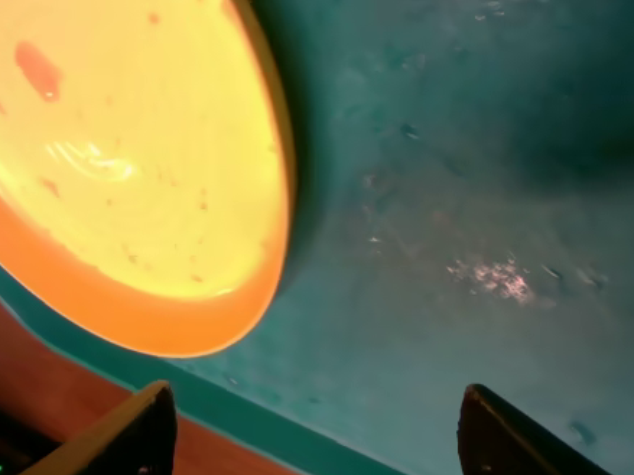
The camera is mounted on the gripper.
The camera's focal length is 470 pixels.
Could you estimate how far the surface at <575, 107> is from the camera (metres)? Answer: 0.103 metres
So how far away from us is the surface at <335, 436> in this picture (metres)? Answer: 0.212 metres
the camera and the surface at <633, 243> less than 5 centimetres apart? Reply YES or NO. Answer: NO
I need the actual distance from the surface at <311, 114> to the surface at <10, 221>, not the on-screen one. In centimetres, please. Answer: 17.0 centimetres
